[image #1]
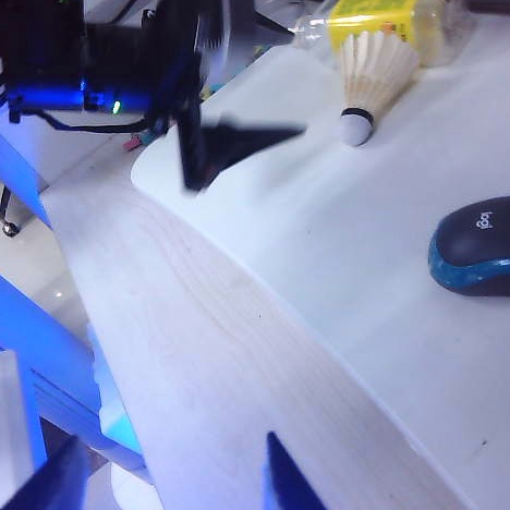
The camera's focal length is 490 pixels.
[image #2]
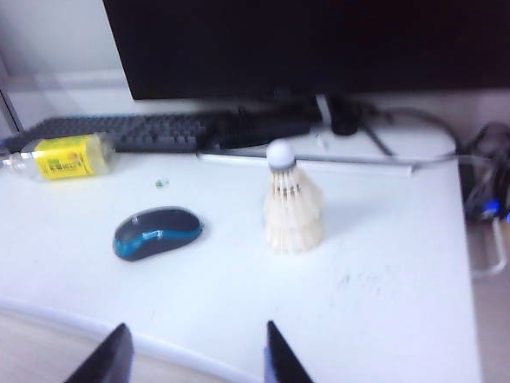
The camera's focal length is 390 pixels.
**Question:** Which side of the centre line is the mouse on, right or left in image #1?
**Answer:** Right.

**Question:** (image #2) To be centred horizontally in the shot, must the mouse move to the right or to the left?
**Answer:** Right.

